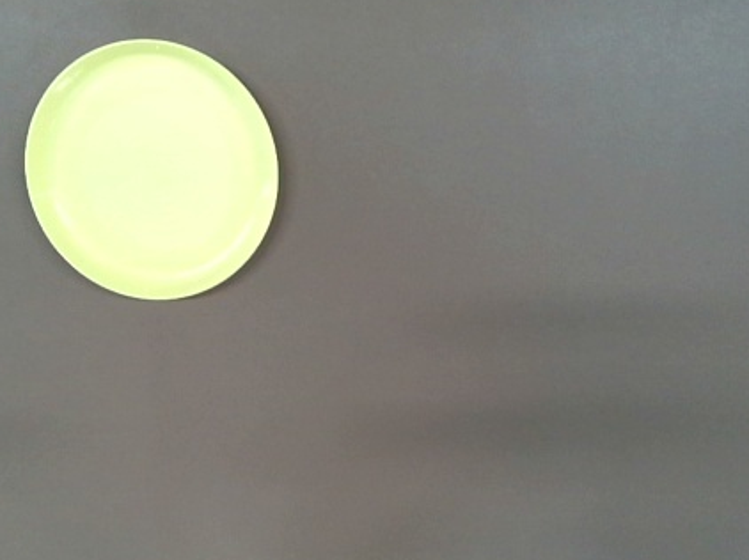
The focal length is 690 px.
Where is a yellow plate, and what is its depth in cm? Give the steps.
Position in the image: (151, 171)
Edges: (151, 41), (151, 298)
Span in pixels = 298 - 41 = 257 px
Real span ≈ 18.4 cm
Depth = focal length · real span / span in pixels = 690 · 18.4 / 257 = 49.4 cm
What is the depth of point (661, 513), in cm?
61.3
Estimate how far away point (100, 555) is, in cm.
62.0
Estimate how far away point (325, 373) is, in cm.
56.8
